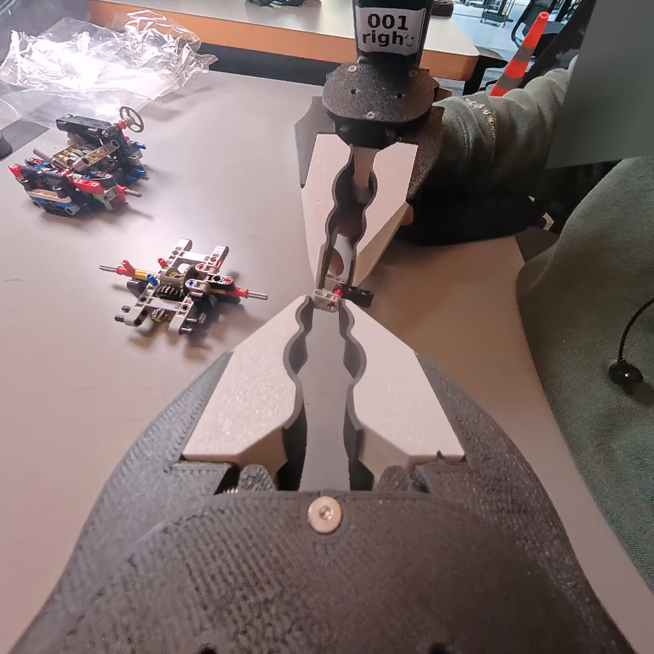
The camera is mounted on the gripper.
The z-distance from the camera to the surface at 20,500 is 14.2 cm.
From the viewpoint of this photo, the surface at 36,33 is 38.6 cm away.
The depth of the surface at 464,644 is 3.7 cm.
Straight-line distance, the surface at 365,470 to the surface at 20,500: 18.2 cm.
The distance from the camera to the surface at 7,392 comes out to 17.0 cm.
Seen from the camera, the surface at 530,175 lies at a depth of 29.9 cm.
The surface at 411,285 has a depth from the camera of 24.8 cm.
